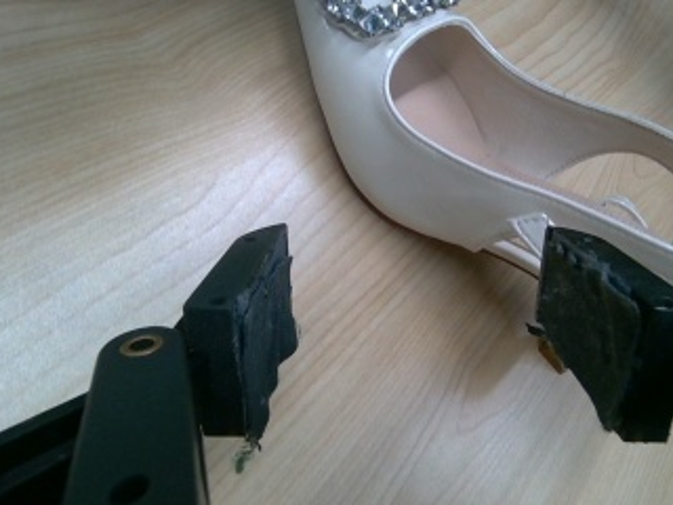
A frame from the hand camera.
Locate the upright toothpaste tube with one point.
I can't answer that: there isn't an upright toothpaste tube in the photo.

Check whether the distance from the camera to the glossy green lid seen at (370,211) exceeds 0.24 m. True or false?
I don't see any glossy green lid in this image.

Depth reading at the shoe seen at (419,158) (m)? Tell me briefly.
0.154 m, roughly.

